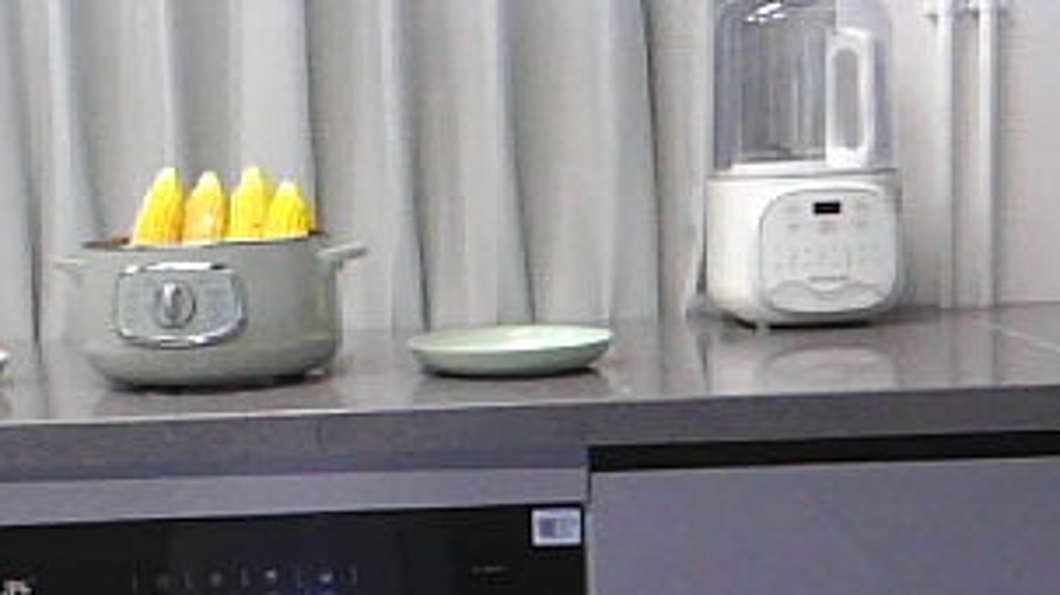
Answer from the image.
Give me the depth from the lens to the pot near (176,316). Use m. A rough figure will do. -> 1.55
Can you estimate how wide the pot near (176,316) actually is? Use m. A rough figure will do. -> 0.13
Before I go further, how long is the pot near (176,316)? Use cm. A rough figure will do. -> 24
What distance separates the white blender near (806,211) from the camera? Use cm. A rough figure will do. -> 177
